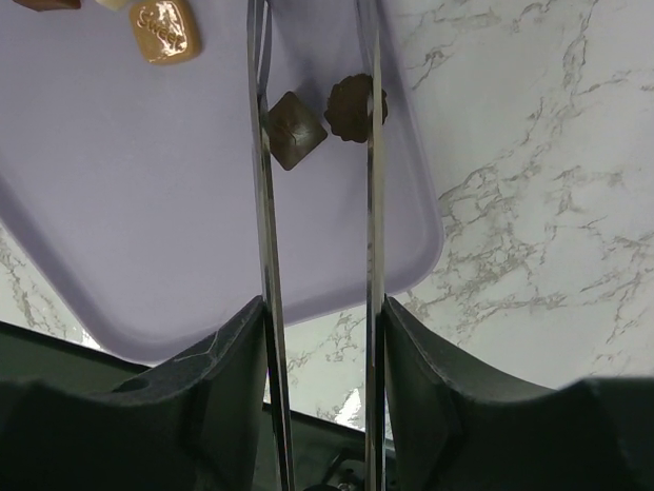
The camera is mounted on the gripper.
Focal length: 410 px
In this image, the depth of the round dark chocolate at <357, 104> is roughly 18.4 cm.
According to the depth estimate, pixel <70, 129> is 20.6 cm from the camera.
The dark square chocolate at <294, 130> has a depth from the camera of 18.7 cm.
